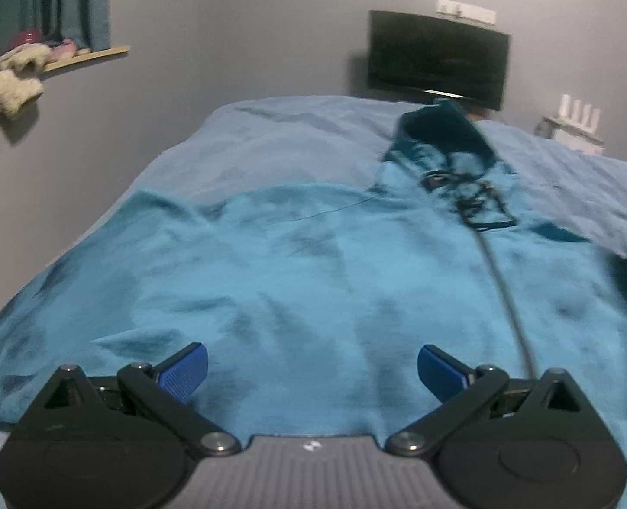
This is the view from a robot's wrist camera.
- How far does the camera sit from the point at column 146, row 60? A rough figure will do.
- 147 cm or so.
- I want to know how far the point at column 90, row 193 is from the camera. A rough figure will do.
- 136 cm or so.
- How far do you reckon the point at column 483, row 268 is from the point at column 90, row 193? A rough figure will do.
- It's about 173 cm.
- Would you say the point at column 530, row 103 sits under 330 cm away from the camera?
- yes
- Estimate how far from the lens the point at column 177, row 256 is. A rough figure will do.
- Maybe 27 cm.
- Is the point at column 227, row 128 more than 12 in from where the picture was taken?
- yes
